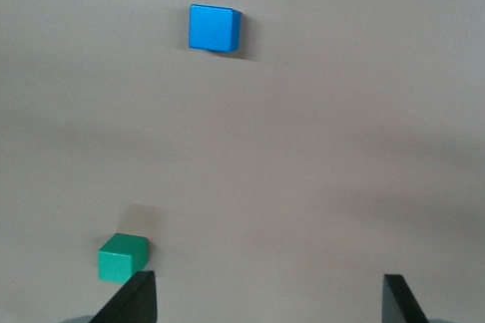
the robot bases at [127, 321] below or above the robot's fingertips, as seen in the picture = below
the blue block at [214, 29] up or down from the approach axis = up
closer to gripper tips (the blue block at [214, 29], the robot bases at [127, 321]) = the robot bases
